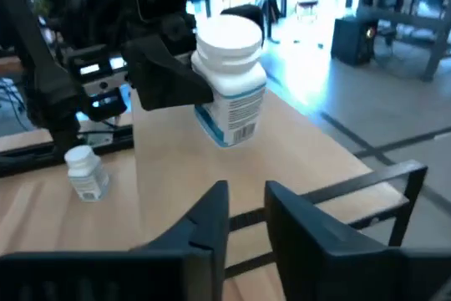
what length is the smaller white bottle at pixel (x=88, y=175)
Measure in m. Tell me briefly.

Roughly 0.090 m at its longest.

